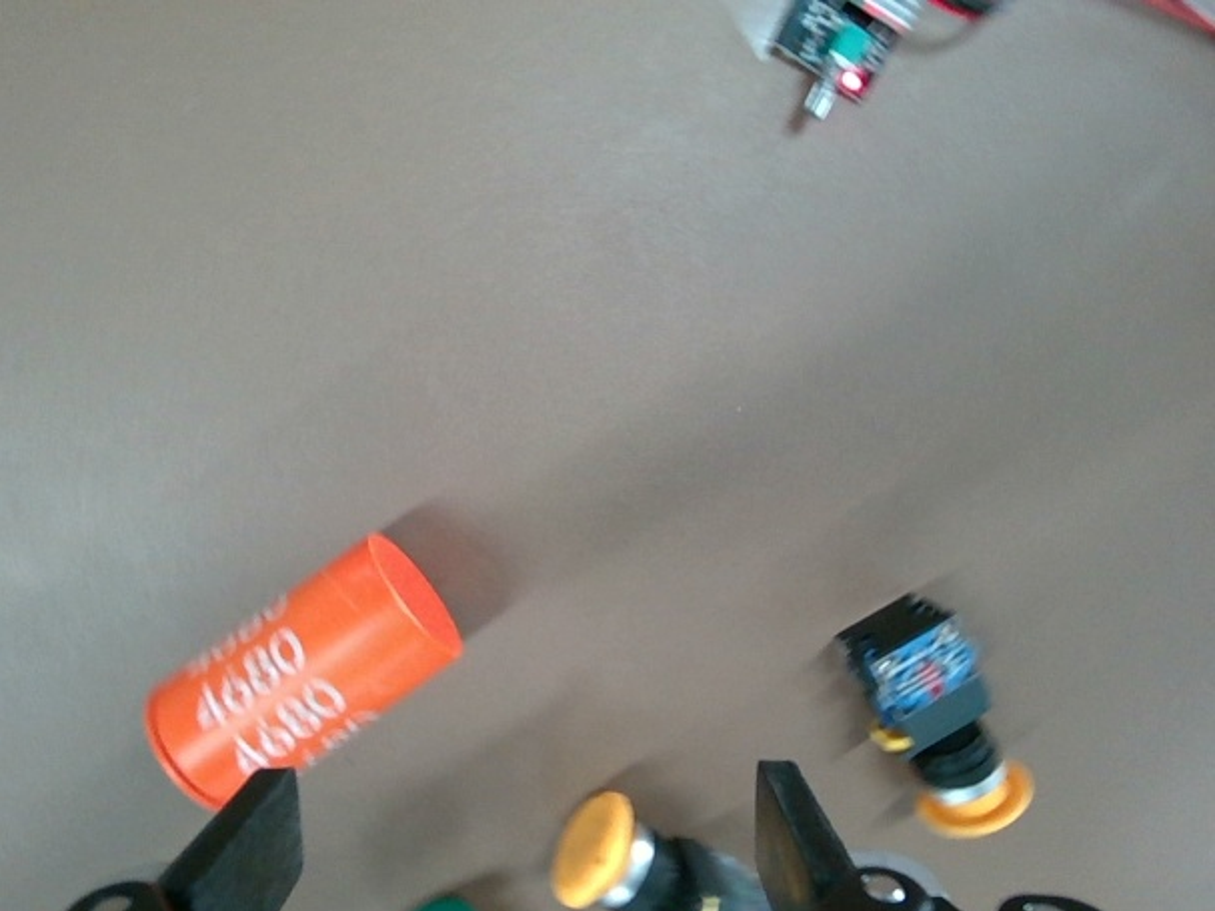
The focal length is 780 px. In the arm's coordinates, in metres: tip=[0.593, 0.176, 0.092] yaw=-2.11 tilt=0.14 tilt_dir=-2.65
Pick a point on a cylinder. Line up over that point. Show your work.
Cylinder: at (363, 631)
Spot straight below the gripper: (514, 625)
Gap right in the image ≈ -0.044 m
Gap up in the image ≈ 0.015 m
Image right, in the arm's axes = (cos(yaw), sin(yaw)) = (cos(-2.11), sin(-2.11)) = (-0.513, -0.858)
Image up, in the arm's axes = (-sin(yaw), cos(yaw)) = (0.858, -0.513)
Move = gap right × image right + gap up × image up = -0.044 × (-0.513, -0.858) + 0.015 × (0.858, -0.513) = (0.035, 0.030) m
Goal = tip + move = (0.593, 0.176) + (0.035, 0.030) = (0.628, 0.206) m
Distance to move = √(0.035² + 0.030²) = 0.046 m
Already lined up (within 0.02 m)? 0.046 ≥ 0.02, so no
